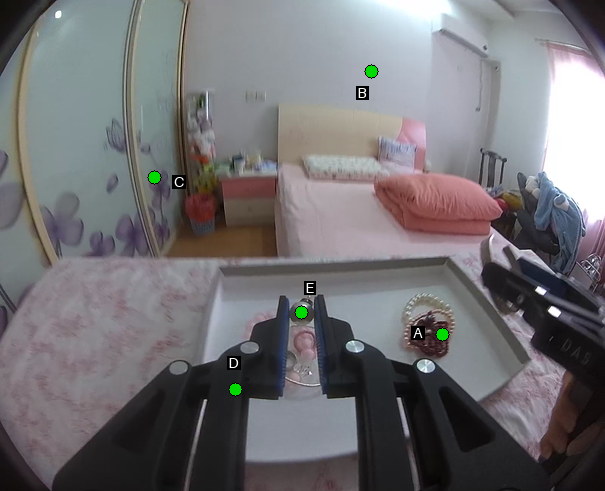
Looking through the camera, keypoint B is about 165.3 centimeters away.
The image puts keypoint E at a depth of 12.1 centimeters.
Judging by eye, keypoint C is 135.2 centimeters from the camera.
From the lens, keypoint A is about 20.7 centimeters away.
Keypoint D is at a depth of 5.3 centimeters.
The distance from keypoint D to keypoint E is 7.1 centimeters.
